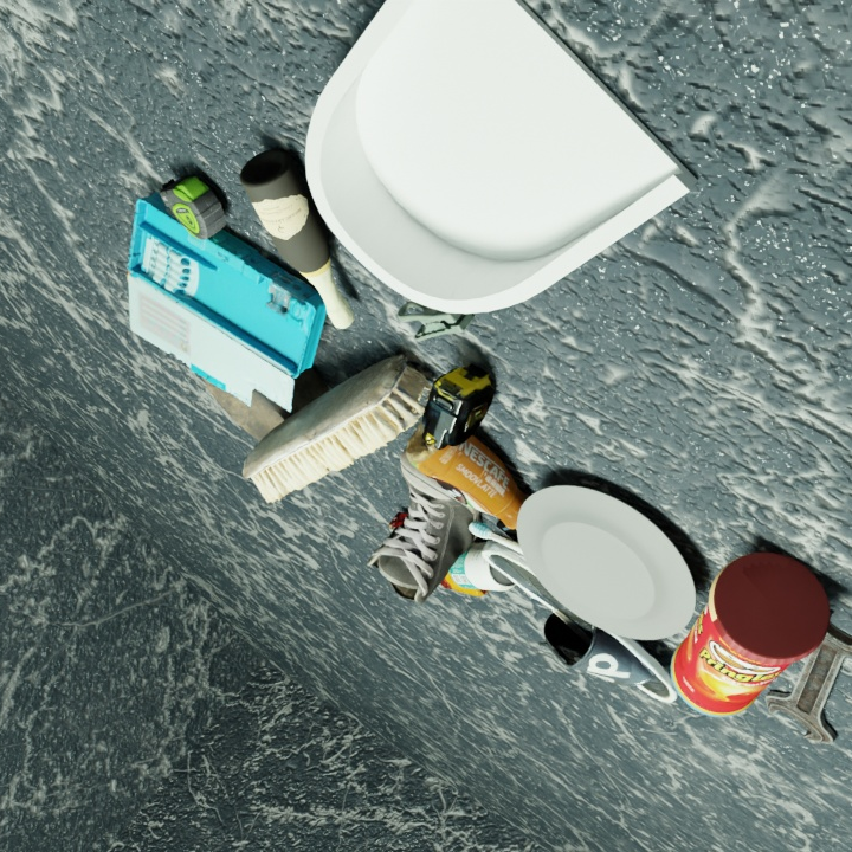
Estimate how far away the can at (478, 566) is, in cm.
125.1
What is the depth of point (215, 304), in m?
1.091
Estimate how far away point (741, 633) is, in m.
0.868
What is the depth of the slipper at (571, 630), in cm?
116.6
